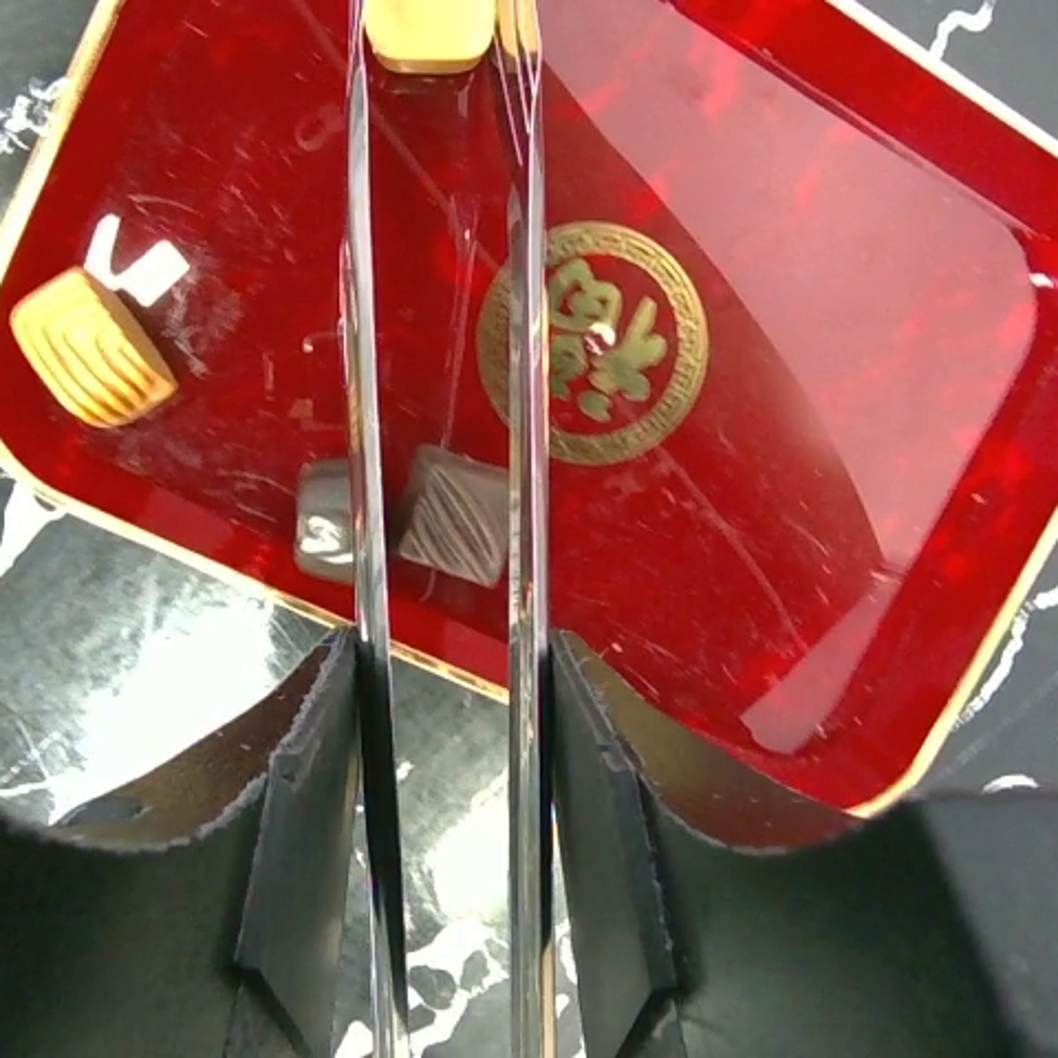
Operator: Does the right half of the photo contain more or less of the red tray @ (887, 303) than the left half?
Robot: More.
Operator: A person stands in front of the camera, facing it. Which of their hands, right or left, is farther from the red tray @ (887, 303)?
Robot: Right.
